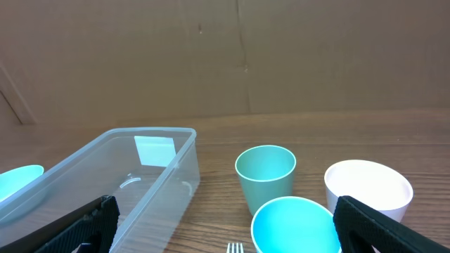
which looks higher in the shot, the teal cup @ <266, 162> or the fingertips the teal cup @ <266, 162>
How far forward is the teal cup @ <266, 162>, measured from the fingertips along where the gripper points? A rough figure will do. 21 centimetres
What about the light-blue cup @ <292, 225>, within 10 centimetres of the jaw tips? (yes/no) no
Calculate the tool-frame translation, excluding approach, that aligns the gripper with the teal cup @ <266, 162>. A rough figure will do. right 6 centimetres, down 11 centimetres
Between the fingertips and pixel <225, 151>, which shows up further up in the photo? pixel <225, 151>
